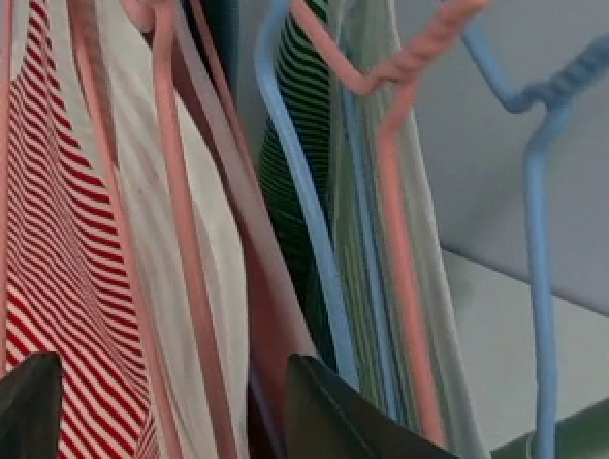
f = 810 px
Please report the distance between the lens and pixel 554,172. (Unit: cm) Its depth is about 54.8 cm.
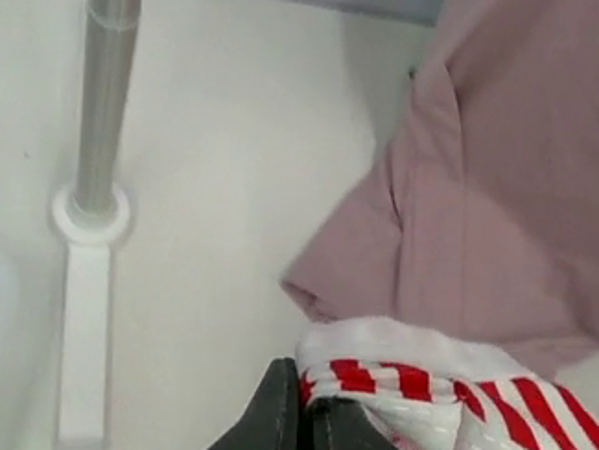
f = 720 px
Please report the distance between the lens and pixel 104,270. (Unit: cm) Its depth is about 52.0 cm.
